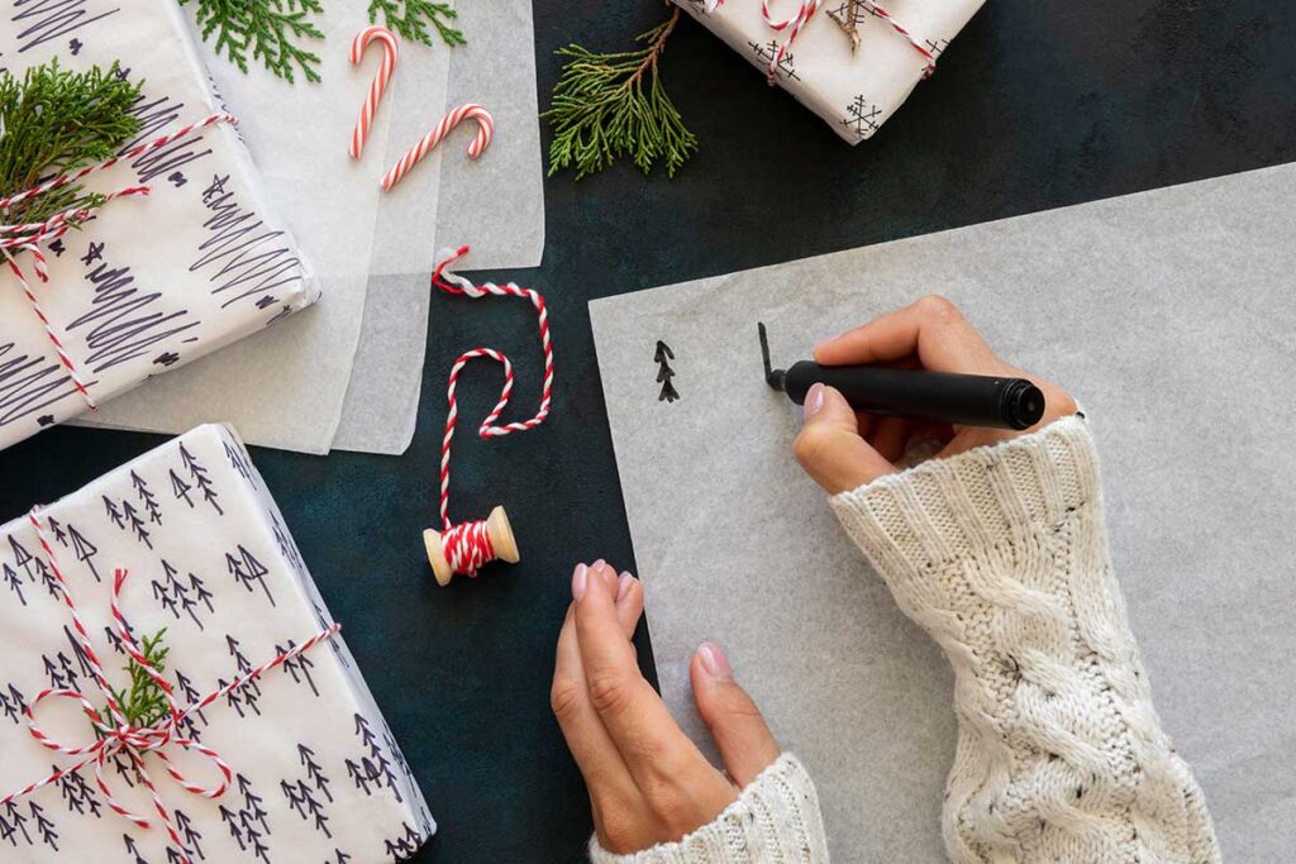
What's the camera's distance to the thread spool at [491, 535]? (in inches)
approx. 29.6 inches

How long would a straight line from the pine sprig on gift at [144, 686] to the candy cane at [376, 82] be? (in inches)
approx. 12.2 inches

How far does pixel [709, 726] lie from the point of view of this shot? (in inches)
approx. 29.8 inches

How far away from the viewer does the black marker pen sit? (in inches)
approx. 26.4 inches

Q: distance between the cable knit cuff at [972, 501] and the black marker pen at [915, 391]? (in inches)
approx. 2.7 inches

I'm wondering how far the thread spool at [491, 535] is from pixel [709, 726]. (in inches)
approx. 5.5 inches

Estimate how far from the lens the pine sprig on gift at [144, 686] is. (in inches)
approx. 28.4 inches

